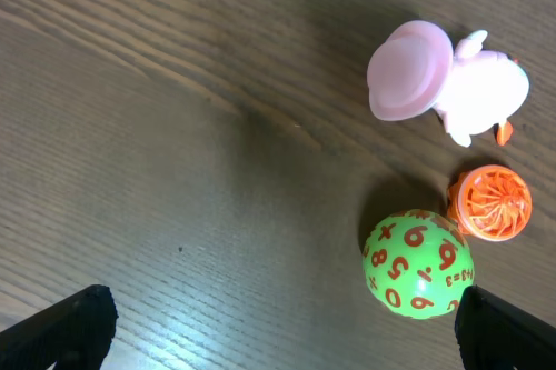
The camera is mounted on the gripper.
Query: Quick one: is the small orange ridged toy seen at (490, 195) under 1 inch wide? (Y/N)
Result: N.
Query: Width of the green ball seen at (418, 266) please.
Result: 2.4 inches.
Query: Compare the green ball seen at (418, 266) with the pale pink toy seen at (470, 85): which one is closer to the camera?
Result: The green ball.
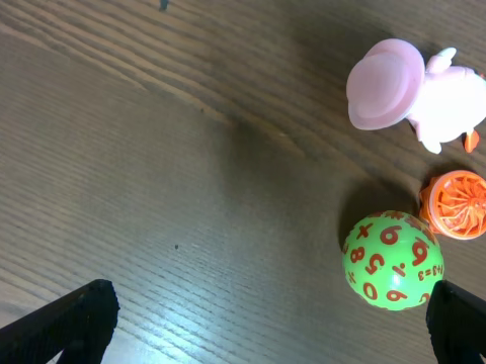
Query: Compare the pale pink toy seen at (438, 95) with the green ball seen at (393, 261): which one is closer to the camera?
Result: The green ball.
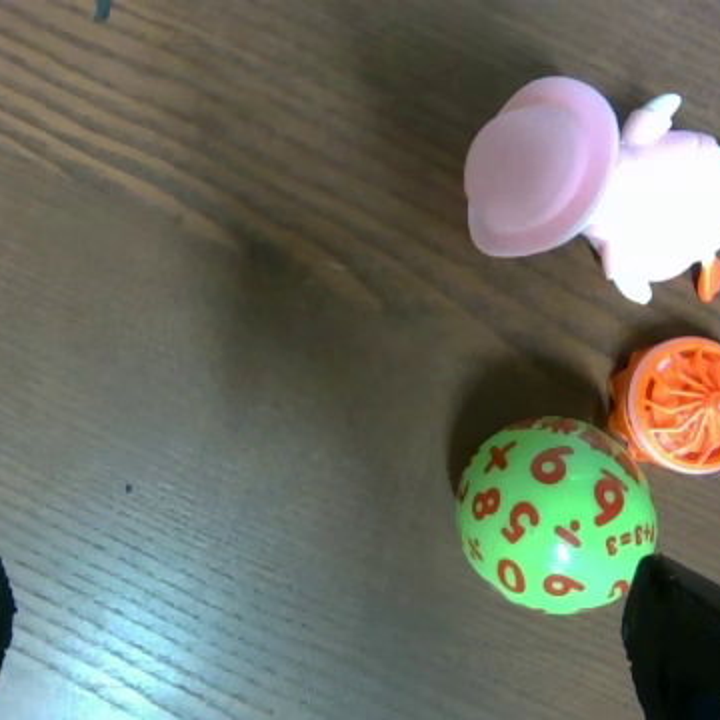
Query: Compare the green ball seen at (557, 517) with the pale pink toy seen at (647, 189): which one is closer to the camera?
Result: The green ball.
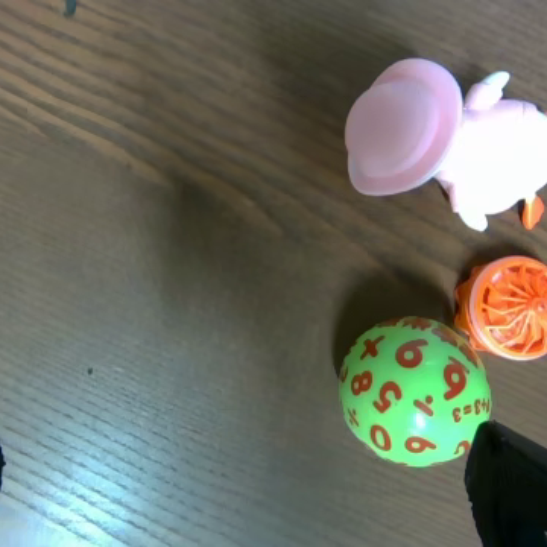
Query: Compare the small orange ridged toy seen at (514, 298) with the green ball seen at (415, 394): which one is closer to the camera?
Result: The green ball.
